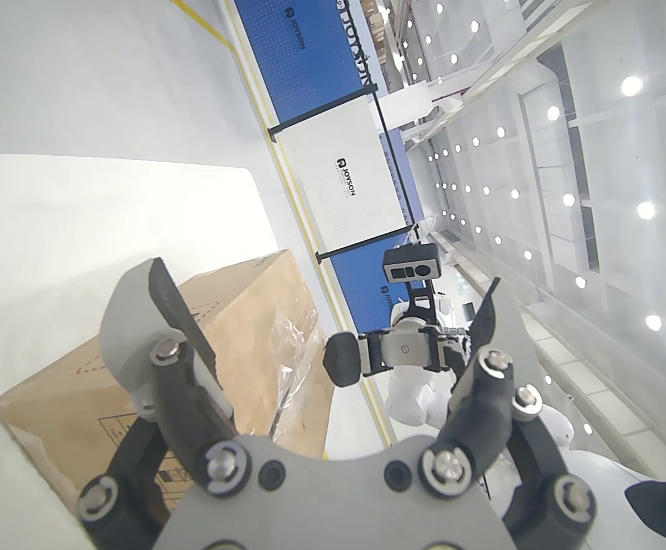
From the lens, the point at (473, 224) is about 22 feet away.
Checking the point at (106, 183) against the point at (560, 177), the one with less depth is the point at (106, 183).
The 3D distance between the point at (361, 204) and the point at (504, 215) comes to 14 feet.
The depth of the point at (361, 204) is 10 feet.
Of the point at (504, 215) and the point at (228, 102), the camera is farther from the point at (504, 215).
